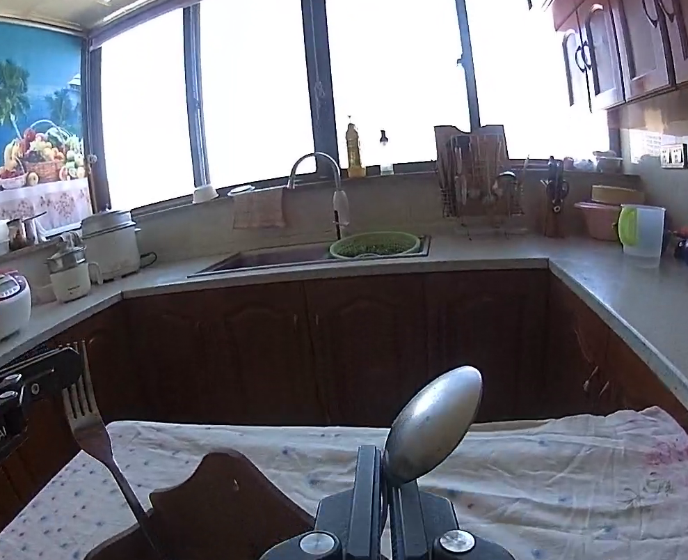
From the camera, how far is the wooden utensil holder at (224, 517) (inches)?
6.7
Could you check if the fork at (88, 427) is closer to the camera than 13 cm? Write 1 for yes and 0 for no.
0
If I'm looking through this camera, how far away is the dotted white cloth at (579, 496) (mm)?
312
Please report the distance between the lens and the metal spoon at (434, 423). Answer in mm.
98
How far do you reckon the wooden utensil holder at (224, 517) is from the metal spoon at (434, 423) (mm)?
129
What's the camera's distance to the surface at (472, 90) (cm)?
170.1
